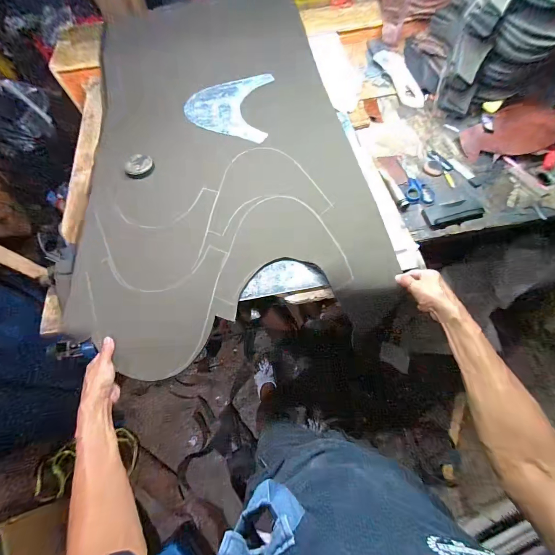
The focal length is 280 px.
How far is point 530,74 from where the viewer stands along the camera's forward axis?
0.771 metres

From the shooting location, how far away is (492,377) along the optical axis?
15.27 inches

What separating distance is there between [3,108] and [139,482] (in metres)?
2.041

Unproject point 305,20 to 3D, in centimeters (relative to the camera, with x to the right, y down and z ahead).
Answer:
(10.8, -97.3, 106.0)

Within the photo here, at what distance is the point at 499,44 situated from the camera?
75.6 centimetres

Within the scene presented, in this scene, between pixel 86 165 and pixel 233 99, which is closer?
pixel 86 165

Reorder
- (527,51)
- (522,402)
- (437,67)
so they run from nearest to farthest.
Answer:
1. (522,402)
2. (527,51)
3. (437,67)

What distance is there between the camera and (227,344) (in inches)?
57.62

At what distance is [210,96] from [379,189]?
63.0cm

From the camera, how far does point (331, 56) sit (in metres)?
0.989

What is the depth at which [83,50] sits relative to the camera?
1.003 m

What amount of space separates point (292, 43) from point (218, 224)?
778 millimetres

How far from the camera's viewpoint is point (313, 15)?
3.476 ft

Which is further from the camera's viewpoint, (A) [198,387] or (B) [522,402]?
(A) [198,387]

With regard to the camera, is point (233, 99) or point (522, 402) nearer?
point (522, 402)

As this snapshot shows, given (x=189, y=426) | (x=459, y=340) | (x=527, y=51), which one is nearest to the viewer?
(x=459, y=340)

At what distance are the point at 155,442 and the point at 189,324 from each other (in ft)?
3.220

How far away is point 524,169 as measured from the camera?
0.792 metres

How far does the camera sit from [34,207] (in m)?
1.576

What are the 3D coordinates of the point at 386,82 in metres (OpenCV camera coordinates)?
(0.367, -0.659, 0.944)

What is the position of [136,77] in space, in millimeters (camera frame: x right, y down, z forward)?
(-470, -667, 935)

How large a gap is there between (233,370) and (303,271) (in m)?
0.972

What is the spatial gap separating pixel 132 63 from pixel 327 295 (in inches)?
39.46
